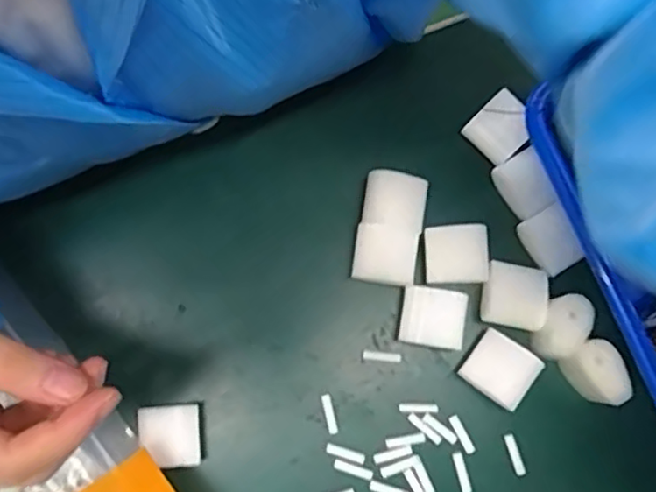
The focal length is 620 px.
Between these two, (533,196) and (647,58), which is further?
(533,196)

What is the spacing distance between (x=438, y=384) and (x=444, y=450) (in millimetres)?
37

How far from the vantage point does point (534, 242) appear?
14.83 inches

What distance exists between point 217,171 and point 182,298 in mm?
83

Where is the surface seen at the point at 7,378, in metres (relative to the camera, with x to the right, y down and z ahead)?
(-0.119, 0.049, 0.224)

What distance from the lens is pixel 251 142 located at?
39.3cm

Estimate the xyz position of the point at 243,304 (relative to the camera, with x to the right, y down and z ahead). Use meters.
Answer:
(-0.052, 0.036, 0.380)

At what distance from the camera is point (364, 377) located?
1.213ft

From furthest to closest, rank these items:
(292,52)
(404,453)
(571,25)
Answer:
1. (404,453)
2. (292,52)
3. (571,25)

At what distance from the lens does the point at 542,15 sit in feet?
0.714

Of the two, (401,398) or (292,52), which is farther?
(401,398)

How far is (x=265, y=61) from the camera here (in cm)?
26.4

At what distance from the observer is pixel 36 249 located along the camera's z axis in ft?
1.198

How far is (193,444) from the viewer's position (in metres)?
0.350

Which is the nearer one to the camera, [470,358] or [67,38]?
[67,38]

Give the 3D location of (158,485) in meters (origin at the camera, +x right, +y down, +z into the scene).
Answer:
(-0.089, 0.125, 0.321)

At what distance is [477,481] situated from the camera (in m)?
0.361

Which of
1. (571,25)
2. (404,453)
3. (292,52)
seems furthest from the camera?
(404,453)

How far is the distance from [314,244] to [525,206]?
129mm

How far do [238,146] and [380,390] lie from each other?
0.175 m

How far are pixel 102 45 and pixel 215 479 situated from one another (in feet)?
0.828

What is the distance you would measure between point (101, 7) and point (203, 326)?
221mm

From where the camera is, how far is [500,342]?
0.361m
